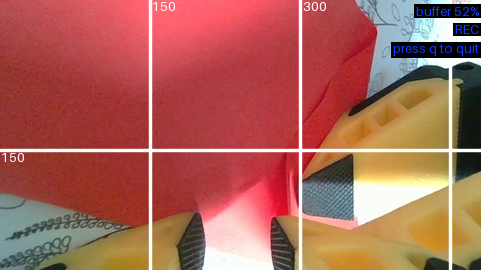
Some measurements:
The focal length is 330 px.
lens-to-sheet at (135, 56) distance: 0.071 m
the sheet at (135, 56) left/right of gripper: Left
